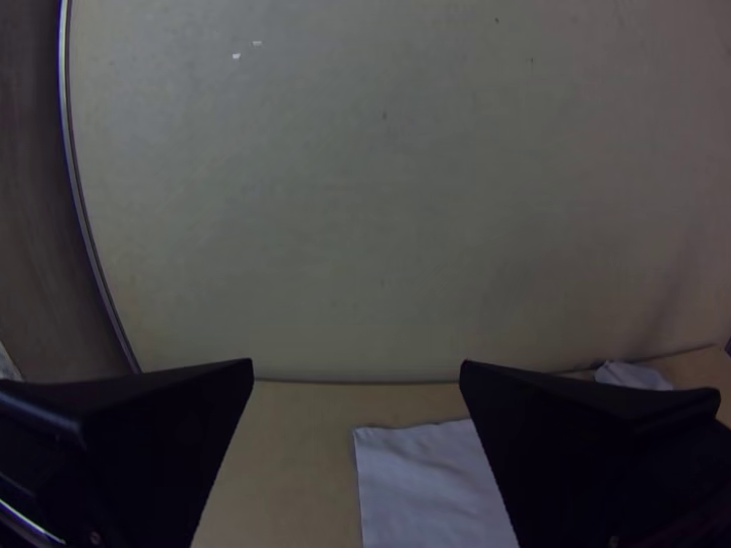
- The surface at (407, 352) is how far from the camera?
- About 21.3 inches.
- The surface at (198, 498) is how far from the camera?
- About 2.5 inches.
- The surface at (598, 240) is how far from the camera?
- About 18.7 inches.
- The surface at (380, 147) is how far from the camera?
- About 16.9 inches.
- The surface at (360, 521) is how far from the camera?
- About 14.3 inches.
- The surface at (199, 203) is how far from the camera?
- About 17.5 inches.
